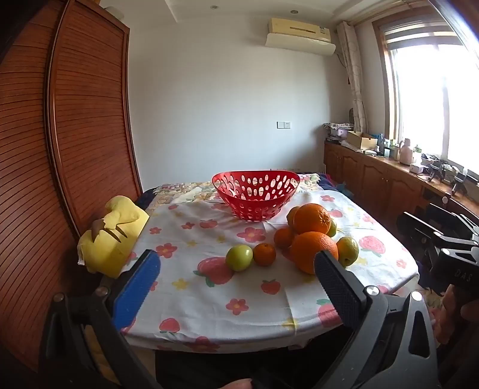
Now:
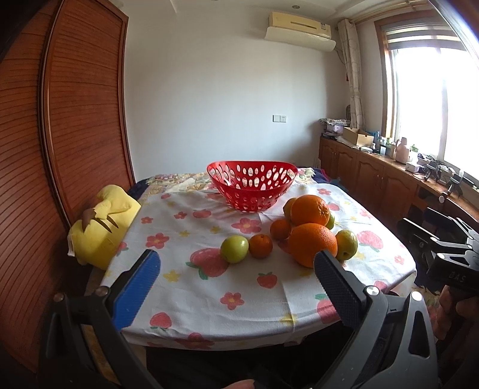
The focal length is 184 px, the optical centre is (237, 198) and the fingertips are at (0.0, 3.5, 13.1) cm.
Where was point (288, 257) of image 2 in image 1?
[291, 264]
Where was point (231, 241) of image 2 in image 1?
[236, 250]
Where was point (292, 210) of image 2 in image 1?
[295, 219]
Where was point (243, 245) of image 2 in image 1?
[248, 253]
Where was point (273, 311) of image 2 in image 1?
[276, 316]
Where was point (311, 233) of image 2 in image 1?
[312, 241]
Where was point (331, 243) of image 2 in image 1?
[331, 250]
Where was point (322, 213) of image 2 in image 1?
[323, 222]
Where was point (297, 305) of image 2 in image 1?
[299, 310]
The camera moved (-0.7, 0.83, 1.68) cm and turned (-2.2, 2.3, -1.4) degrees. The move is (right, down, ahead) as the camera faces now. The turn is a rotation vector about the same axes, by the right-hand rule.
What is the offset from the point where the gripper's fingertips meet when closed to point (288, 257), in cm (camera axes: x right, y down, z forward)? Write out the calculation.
Match in image 1: (291, 264)
Lens distortion: small
Corrected for the turn = (291, 264) rotated by (2.2, -2.3, 1.4) degrees = (281, 257)
Parallax in x = 281 − 288 = -7 px, too small to triangulate
Depth by eye ≈ 33.7 cm
Right of the camera ≈ 10.0 cm
Down from the camera ≈ 11.6 cm
From the fingertips = (right, down, depth) − fingertips = (10.0, 11.6, 33.7) − (0.0, 3.5, 13.1) = (10.0, 8.1, 20.6) cm
If I closed now, would that point be between the fingertips? no
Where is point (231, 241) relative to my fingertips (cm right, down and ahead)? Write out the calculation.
Match in image 1: (236, 250)
Lens distortion: small
Corrected for the turn = (236, 250) rotated by (2.2, -2.3, 1.4) degrees = (227, 242)
Parallax in x = 227 − 231 = -4 px, too small to triangulate
Depth by eye ≈ 31.9 cm
Right of the camera ≈ -1.0 cm
Down from the camera ≈ 7.6 cm
From the fingertips = (right, down, depth) − fingertips = (-1.0, 7.6, 31.9) − (0.0, 3.5, 13.1) = (-1.0, 4.1, 18.8) cm
If I closed now, would that point be between the fingertips? no
